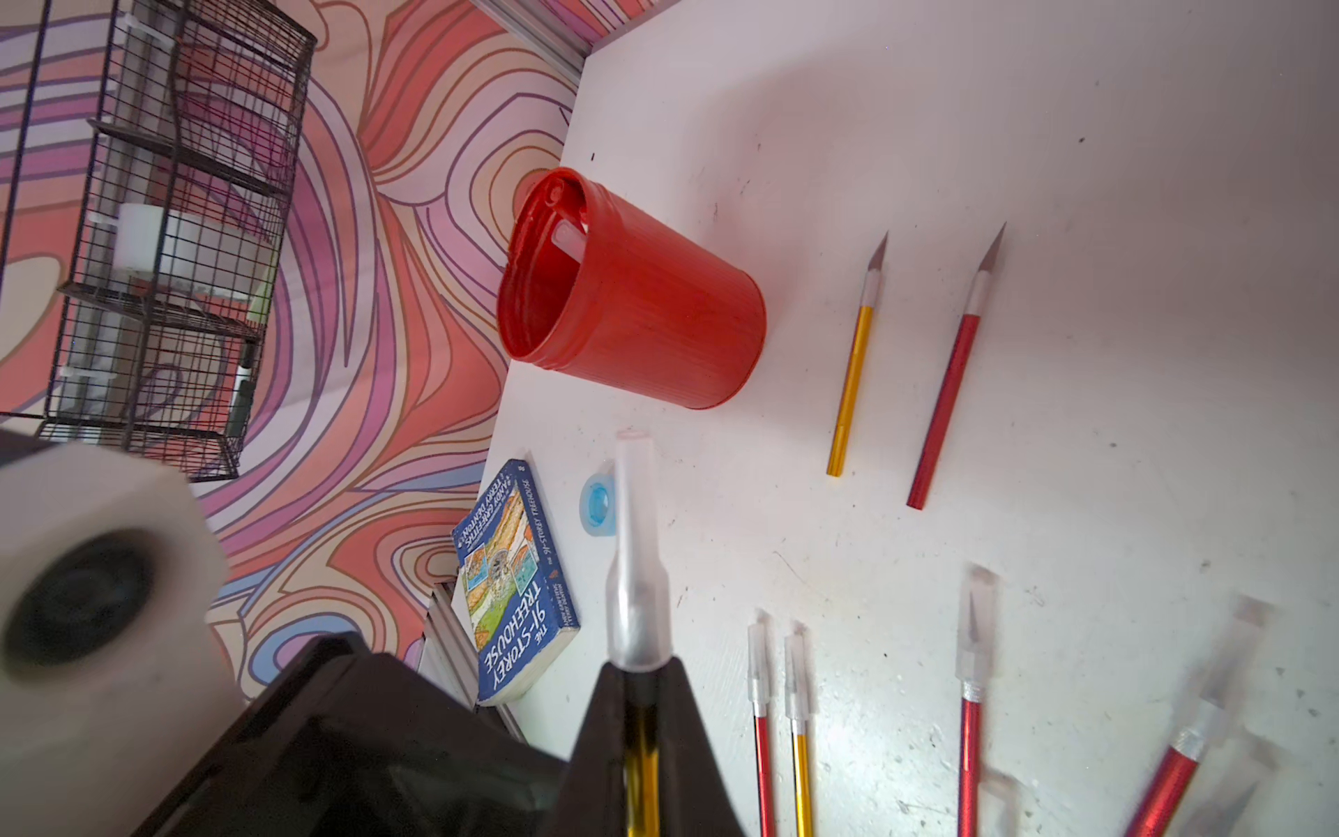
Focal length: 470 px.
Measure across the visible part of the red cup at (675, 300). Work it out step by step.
Real span ≈ 17.9 cm
Edge pixels: (508, 255), (766, 325)
Span in the image = sqrt((766 - 508)^2 + (325 - 255)^2) = 267 px
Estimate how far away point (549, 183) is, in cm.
27.5
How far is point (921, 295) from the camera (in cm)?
25.9
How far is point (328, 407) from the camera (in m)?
0.564
